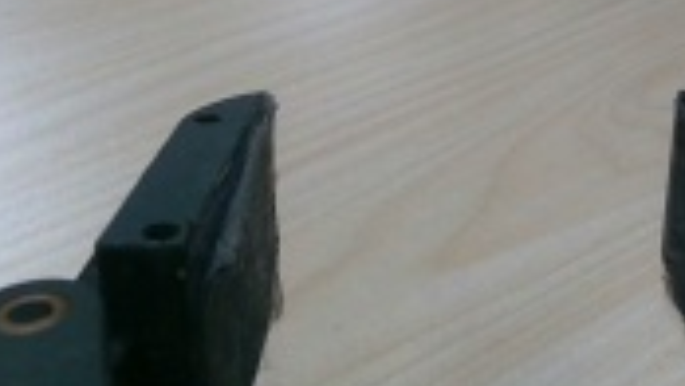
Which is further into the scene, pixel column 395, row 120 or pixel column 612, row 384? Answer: Pixel column 395, row 120
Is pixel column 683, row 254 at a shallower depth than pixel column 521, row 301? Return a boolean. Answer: True
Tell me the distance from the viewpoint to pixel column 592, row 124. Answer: 0.23m
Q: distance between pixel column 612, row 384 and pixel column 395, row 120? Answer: 0.10m
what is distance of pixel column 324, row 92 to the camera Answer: 0.25m
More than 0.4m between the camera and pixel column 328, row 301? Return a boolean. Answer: False
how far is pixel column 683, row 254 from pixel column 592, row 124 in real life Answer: 0.14m
